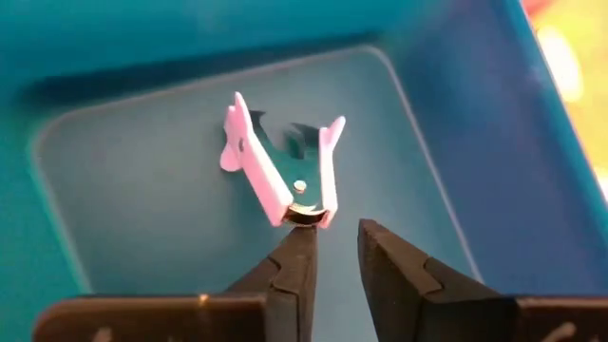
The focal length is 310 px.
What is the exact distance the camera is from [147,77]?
112mm

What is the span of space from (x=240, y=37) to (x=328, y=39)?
4.6cm

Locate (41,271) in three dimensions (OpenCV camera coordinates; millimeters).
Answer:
(-81, 29, 93)

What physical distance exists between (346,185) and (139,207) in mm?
88

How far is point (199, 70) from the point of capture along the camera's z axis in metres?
0.12

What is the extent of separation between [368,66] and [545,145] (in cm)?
8.9

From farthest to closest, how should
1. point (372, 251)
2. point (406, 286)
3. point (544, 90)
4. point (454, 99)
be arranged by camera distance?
point (454, 99)
point (544, 90)
point (372, 251)
point (406, 286)

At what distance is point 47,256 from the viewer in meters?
0.09

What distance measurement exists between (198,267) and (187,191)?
0.03 metres

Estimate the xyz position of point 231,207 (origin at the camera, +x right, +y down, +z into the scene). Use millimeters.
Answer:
(-30, 13, 124)

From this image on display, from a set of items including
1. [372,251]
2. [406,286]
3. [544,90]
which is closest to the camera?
[406,286]

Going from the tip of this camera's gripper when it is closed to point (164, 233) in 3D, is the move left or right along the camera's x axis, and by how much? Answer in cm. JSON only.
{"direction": "left", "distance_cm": 6.2}

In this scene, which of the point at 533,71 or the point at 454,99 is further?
the point at 454,99

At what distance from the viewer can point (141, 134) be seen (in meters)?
0.11

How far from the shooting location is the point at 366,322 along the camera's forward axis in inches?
5.51

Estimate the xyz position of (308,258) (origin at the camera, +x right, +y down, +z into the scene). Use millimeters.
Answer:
(0, 21, 75)

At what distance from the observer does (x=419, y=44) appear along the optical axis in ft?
0.48

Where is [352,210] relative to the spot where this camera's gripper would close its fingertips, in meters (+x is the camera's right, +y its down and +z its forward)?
(0.012, -0.002, 0.038)

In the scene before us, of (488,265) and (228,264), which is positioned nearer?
(228,264)

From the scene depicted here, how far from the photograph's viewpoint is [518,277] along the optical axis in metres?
0.14

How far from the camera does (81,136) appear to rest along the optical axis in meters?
0.11

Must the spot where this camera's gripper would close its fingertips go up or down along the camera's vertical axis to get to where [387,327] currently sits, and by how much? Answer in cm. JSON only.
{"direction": "down", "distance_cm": 2.0}

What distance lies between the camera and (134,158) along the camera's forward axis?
112 millimetres

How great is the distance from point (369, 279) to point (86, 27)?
0.11 meters

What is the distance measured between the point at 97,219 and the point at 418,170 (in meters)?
0.15

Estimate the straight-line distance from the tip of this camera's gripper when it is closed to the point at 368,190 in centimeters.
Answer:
4.9
